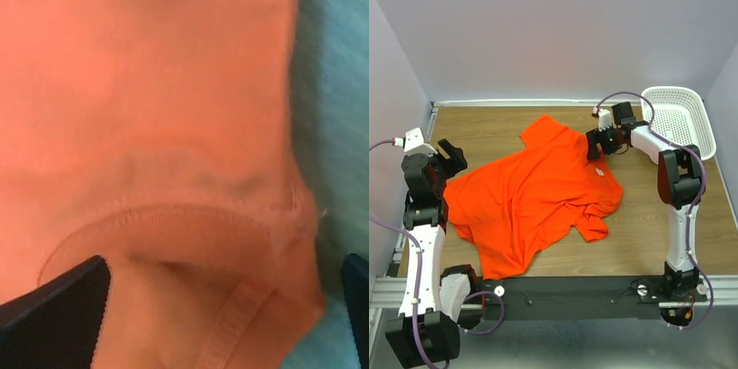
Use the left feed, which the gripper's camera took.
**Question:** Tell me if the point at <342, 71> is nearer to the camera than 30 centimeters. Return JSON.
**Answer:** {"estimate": true}

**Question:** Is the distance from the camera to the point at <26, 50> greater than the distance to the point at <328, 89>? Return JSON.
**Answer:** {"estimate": true}

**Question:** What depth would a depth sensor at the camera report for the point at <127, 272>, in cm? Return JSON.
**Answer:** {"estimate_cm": 17.1}

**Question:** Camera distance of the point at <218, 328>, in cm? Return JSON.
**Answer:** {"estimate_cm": 16.2}

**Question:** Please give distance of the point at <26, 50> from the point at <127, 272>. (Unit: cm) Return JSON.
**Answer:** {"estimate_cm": 9.0}

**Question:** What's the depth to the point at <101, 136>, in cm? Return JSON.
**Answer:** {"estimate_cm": 17.0}

